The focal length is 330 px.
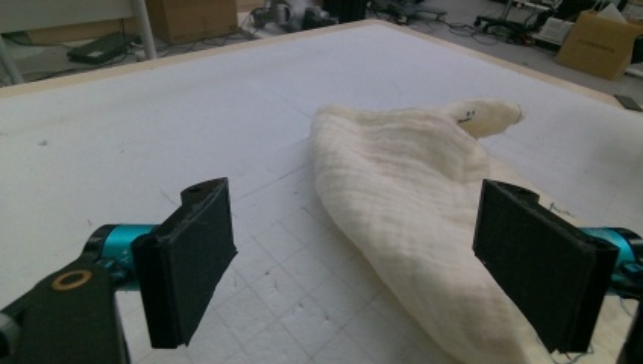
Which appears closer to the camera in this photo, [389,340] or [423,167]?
[389,340]

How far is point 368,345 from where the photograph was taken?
0.488 ft

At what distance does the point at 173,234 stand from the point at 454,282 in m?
0.111

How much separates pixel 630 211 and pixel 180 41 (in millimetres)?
2401

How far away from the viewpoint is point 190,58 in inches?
15.67

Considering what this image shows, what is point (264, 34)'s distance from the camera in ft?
7.587

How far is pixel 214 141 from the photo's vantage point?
0.856 feet

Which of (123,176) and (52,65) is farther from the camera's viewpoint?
(52,65)

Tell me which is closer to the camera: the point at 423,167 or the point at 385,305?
the point at 385,305

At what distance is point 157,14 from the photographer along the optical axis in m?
2.034

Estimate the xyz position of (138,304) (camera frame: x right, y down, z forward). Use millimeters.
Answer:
(-85, 58, 152)

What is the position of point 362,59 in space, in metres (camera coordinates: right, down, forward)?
(0.057, -0.168, 0.454)

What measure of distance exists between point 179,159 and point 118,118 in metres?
0.083

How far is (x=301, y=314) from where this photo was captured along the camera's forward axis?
0.515 ft

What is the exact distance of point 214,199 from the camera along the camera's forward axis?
0.087 m

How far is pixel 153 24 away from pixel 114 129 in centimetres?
226.7

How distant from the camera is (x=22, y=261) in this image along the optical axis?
0.164 m
